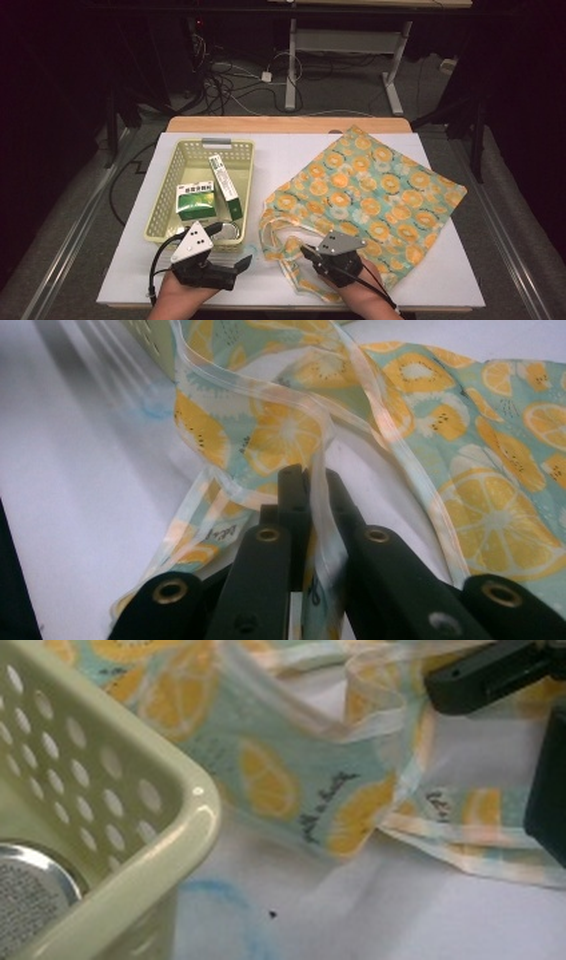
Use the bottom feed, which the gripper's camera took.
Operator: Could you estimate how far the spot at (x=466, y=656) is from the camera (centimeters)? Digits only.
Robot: 21.5
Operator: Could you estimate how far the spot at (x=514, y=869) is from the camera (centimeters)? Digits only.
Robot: 22.2
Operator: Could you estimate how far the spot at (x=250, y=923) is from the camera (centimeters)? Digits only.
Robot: 19.3
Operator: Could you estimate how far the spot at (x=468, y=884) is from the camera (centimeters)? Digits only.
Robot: 21.7
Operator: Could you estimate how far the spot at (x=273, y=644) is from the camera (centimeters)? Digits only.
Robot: 27.4
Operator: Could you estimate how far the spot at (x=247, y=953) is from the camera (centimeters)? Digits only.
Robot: 18.7
